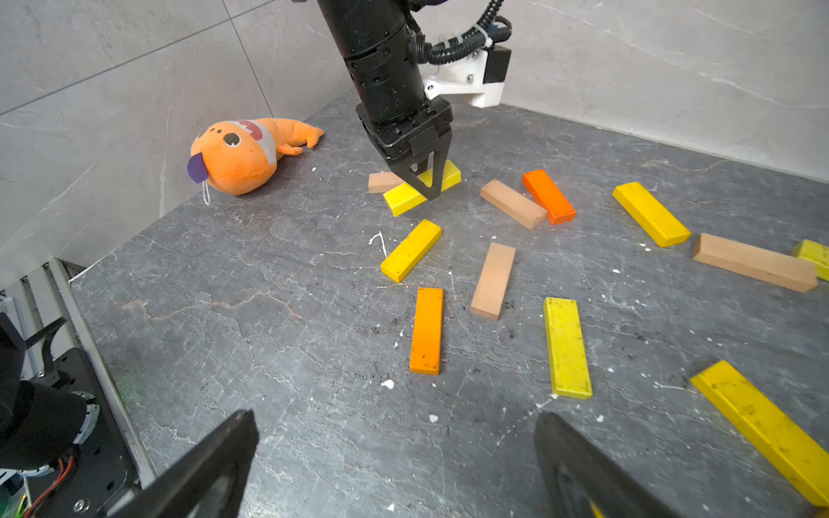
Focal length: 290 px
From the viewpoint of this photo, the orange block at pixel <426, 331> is 30.2 centimeters away.
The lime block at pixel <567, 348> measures 3.4 centimeters across.
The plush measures 10.7 centimeters across.
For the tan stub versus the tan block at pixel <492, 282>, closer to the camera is the tan block.
